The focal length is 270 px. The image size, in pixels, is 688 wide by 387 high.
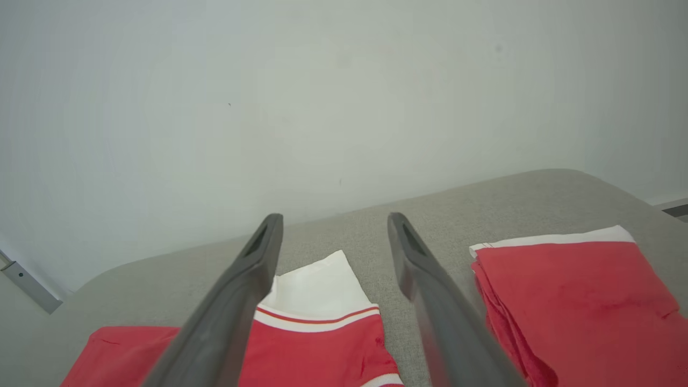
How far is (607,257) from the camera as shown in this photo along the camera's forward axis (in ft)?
0.727

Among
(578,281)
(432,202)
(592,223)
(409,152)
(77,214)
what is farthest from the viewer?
(77,214)

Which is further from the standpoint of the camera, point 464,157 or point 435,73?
point 464,157

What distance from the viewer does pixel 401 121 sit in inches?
22.70

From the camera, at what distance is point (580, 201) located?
0.365m

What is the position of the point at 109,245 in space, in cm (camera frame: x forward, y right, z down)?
(75.6, -68.7, 15.9)

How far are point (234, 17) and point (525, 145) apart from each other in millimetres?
671

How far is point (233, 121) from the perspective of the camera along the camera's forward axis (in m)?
0.583

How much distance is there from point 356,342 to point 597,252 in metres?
0.235

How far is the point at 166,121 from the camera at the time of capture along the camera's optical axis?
0.586 metres

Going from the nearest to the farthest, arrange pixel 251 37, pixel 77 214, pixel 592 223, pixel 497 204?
pixel 592 223
pixel 497 204
pixel 251 37
pixel 77 214

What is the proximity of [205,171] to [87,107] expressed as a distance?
0.291 m

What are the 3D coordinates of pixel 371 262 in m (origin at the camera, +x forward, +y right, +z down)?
(0.351, 0.039, 0.094)

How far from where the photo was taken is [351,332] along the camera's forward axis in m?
0.260

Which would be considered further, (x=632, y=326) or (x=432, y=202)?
(x=432, y=202)

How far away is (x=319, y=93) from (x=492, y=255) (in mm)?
450

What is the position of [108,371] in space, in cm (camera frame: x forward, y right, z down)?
(28.3, -26.5, 20.4)

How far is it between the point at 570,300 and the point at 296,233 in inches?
15.13

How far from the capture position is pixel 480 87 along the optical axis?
540mm

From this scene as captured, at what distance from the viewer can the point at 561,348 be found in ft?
0.558

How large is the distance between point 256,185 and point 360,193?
0.259 m

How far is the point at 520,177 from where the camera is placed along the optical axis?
466mm

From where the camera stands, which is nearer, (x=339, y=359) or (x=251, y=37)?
(x=339, y=359)
